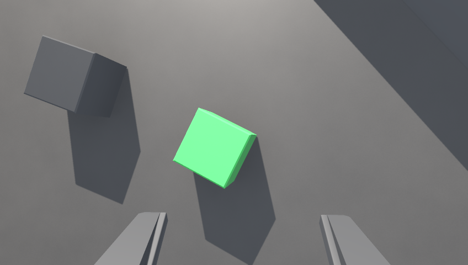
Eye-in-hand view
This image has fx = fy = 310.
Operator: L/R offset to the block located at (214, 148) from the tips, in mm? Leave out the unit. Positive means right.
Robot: -17
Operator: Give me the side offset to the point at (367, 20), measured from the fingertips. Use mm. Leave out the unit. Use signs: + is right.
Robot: 85
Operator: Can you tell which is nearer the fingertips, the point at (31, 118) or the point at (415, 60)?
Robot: point at (415, 60)
